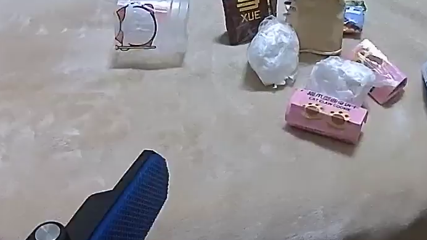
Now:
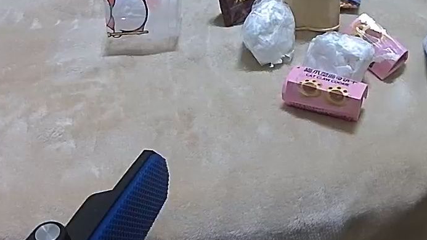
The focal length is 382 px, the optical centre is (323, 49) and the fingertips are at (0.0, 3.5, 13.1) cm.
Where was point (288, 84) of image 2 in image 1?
[292, 106]
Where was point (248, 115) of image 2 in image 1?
[251, 134]
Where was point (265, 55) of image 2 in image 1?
[269, 76]
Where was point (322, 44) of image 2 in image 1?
[325, 68]
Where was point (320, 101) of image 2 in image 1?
[321, 124]
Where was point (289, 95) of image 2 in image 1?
[292, 117]
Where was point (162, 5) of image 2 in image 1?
[170, 21]
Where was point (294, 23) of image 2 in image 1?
[298, 46]
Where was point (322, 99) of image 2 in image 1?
[324, 122]
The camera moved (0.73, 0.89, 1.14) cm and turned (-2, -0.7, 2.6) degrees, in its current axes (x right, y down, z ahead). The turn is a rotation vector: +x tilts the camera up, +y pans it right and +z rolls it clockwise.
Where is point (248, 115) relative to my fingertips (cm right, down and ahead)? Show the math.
Match in image 1: (251, 134)
Lens distortion: small
Corrected for the turn = (251, 134) rotated by (2, 0.7, -2.6) degrees = (260, 123)
Disparity in x = 260 - 248 = 12 px
Pixels from centre = 260 - 323 = -63 px
Depth = (focal length · move right - pixels from centre · move ahead) / disparity = (382 · 0.73 - (-63) · 1.14) / 12 = (278.86 - (-71.82)) / 12 = 350.68 / 12 = 29.2 cm
Right of the camera ≈ -5.9 cm
Down from the camera ≈ 5.2 cm
Offset = (right, down, depth) - fingertips = (-5.9, 5.2, 29.2) - (0.0, 3.5, 13.1) = (-5.9, 1.7, 16.1) cm
Would closing now pinch that exact spot? no
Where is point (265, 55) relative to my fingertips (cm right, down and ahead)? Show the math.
Match in image 1: (269, 76)
Lens distortion: small
Corrected for the turn = (269, 76) rotated by (2, 0.7, -2.6) degrees = (275, 65)
Disparity in x = 275 - 265 = 10 px
Pixels from centre = 275 - 323 = -48 px
Depth = (focal length · move right - pixels from centre · move ahead) / disparity = (382 · 0.73 - (-48) · 1.14) / 10 = (278.86 - (-54.72)) / 10 = 333.58 / 10 = 33.4 cm
Right of the camera = (x - centre x) · depth / focal length = (265 - 323) · 33.4 / 382 = -5.1 cm
Down from the camera = (y - centre y) · depth / focal length = (55 - 49) · 33.4 / 382 = 0.5 cm
Offset = (right, down, depth) - fingertips = (-5.1, 0.5, 33.4) - (0.0, 3.5, 13.1) = (-5.1, -3.0, 20.3) cm
Would closing now pinch that exact spot? no
